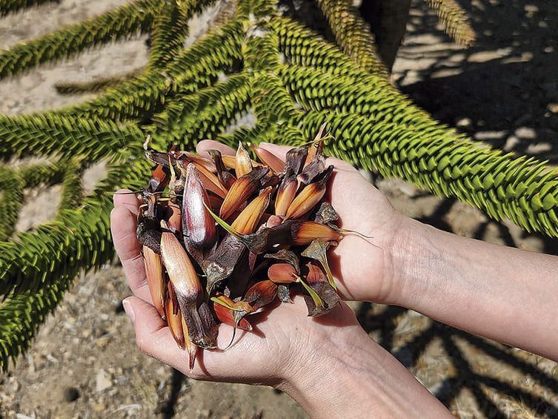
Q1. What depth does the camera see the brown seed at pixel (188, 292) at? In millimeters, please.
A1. It's 404mm away.

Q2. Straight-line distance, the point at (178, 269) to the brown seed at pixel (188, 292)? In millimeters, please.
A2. ~15mm

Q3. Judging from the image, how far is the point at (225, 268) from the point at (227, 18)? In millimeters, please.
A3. The distance is about 219mm.

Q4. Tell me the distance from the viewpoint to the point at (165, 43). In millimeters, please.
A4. About 514mm.

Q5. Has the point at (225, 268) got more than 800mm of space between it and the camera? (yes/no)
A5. no

